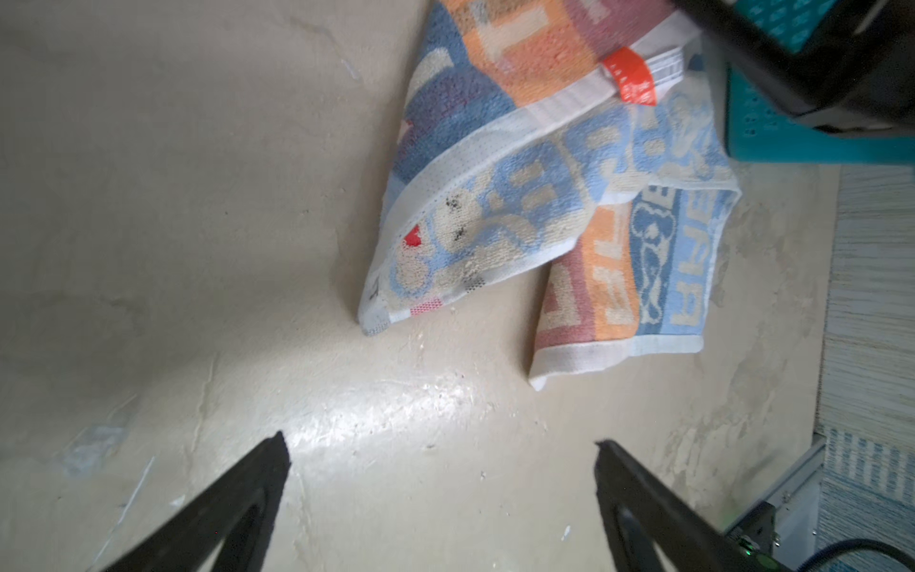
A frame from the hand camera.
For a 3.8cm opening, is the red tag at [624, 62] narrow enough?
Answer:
yes
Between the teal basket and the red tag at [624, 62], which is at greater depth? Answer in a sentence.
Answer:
The teal basket is more distant.
